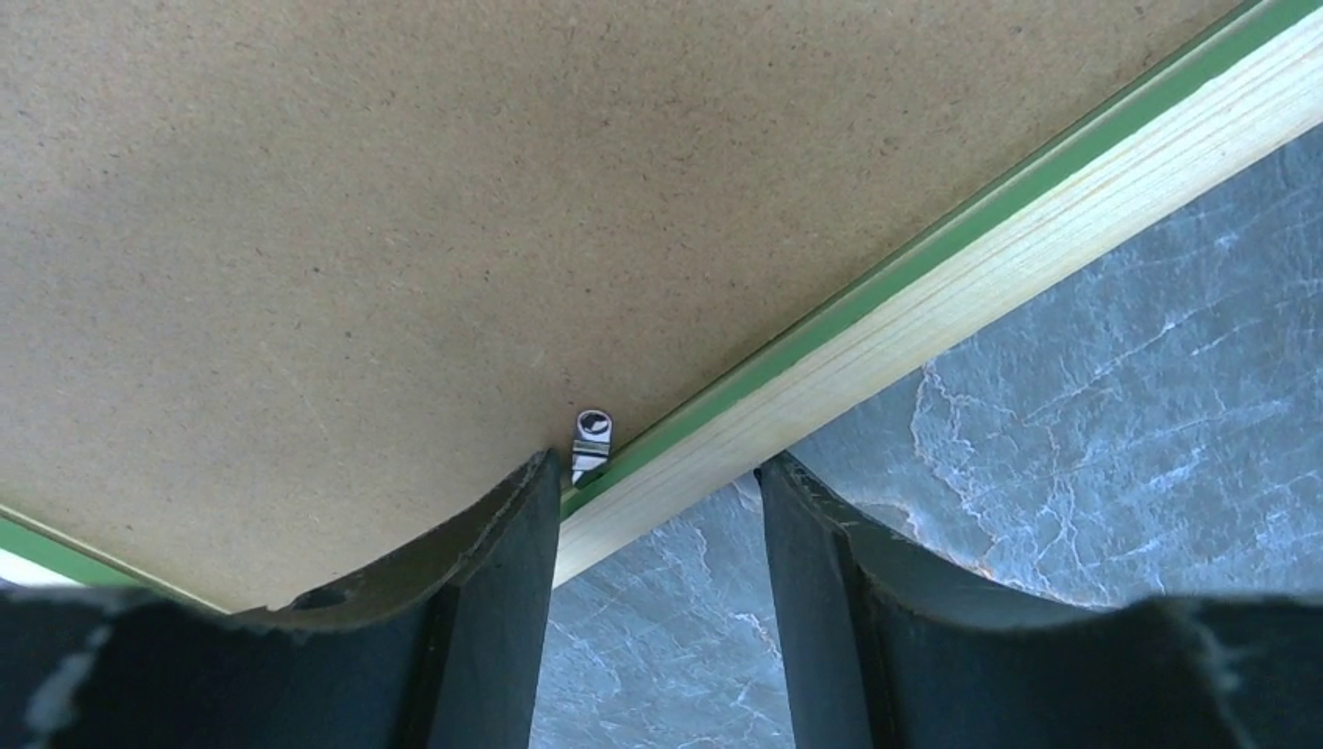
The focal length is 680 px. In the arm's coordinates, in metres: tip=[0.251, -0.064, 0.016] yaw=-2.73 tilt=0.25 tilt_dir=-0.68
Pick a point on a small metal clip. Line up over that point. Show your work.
Small metal clip: at (590, 451)
Spot straight below the gripper: (663, 460)
Gap right in the image ≈ -0.016 m
Gap up in the image ≈ 0.003 m
Image right, in the arm's axes = (cos(yaw), sin(yaw)) = (cos(-2.73), sin(-2.73)) = (-0.916, -0.400)
Image up, in the arm's axes = (-sin(yaw), cos(yaw)) = (0.400, -0.916)
Move = gap right × image right + gap up × image up = -0.016 × (-0.916, -0.400) + 0.003 × (0.400, -0.916) = (0.016, 0.004) m
Goal = tip + move = (0.251, -0.064) + (0.016, 0.004) = (0.267, -0.060) m
Length of the move = √(0.016² + 0.004²) = 0.016 m
Lined up before the move (within 0.02 m)? 0.016 < 0.02, so yes
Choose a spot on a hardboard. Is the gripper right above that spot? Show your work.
Hardboard: at (406, 225)
Spot straight below the gripper: (663, 460)
Gap right in the image ≈ -0.047 m
Gap up in the image ≈ 0.053 m
Image right, in the arm's axes = (cos(yaw), sin(yaw)) = (cos(-2.73), sin(-2.73)) = (-0.916, -0.400)
Image up, in the arm's axes = (-sin(yaw), cos(yaw)) = (0.400, -0.916)
Move = gap right × image right + gap up × image up = -0.047 × (-0.916, -0.400) + 0.053 × (0.400, -0.916) = (0.064, -0.030) m
Goal = tip + move = (0.251, -0.064) + (0.064, -0.030) = (0.315, -0.094) m
Length of the move = √(0.064² + (-0.030)²) = 0.071 m
Lined up (within 0.02 m)? 0.071 ≥ 0.02, so no
